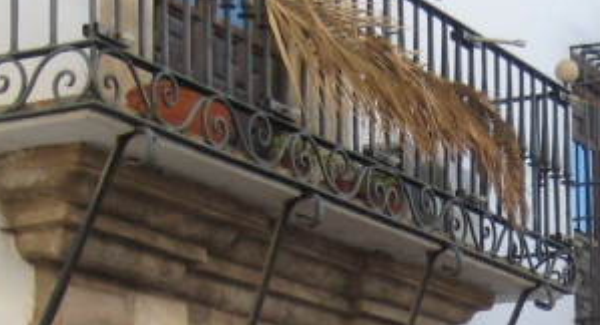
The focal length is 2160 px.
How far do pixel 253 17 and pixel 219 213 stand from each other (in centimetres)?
61

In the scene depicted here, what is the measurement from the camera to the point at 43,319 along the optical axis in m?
5.84

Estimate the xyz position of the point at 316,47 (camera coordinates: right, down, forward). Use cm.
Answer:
(5, -35, 652)

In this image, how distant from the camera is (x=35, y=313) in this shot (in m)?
6.19

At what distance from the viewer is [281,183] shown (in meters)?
6.33

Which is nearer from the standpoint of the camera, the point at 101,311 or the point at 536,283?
the point at 101,311

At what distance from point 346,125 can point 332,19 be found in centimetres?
111

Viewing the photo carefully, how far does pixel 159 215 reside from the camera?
21.0ft

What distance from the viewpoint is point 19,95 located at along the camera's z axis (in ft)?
18.7

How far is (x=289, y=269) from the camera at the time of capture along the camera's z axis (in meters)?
7.20

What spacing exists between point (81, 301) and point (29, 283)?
21 cm

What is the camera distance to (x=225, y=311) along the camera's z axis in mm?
7031

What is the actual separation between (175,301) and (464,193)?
1.20 metres

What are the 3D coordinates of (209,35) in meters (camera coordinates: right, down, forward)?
(-0.26, -0.37, 6.28)

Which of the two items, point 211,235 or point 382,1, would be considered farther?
point 382,1

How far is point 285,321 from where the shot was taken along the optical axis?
735 cm

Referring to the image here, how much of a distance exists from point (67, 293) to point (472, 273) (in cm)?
195

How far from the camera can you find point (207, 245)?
6706mm

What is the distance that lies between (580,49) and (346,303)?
2.80m

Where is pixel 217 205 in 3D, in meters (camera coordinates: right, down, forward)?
(-0.25, 0.13, 6.54)

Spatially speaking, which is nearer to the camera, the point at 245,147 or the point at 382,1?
the point at 245,147
